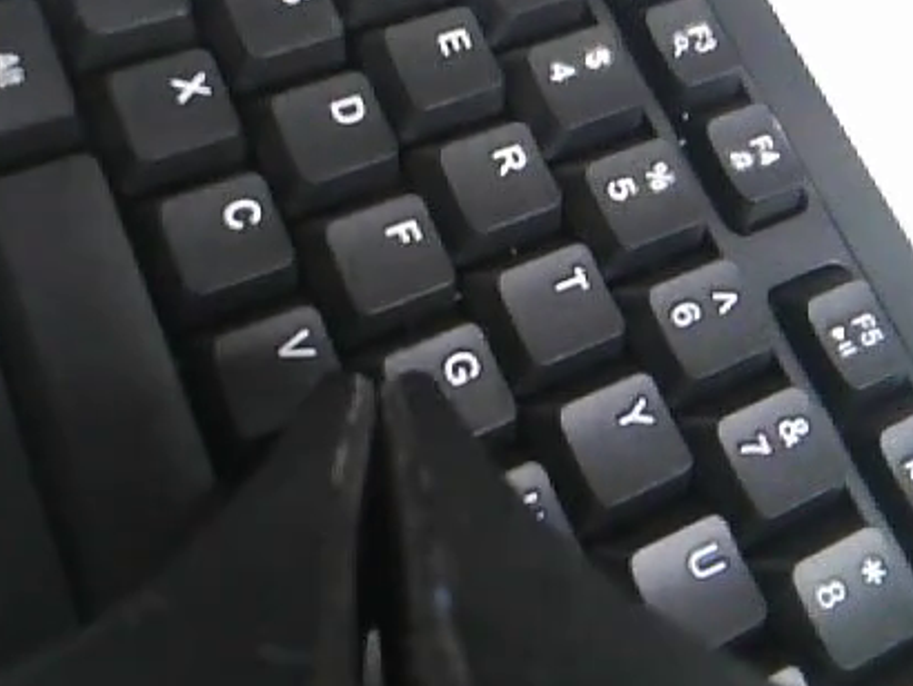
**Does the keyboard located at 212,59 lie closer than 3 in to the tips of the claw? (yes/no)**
Yes

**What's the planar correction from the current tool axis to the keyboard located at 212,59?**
Left 0.8 in and up 1.6 in

